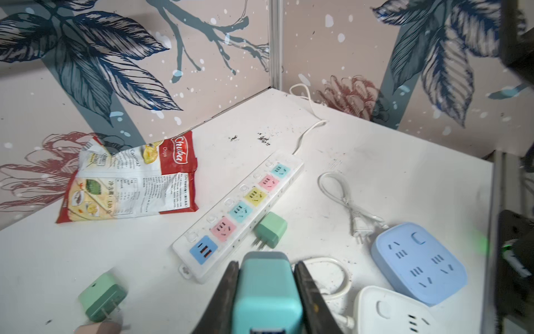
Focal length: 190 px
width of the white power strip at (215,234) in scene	8.1 cm
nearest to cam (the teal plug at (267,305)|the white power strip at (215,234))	The teal plug
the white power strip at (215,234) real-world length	30.6 cm
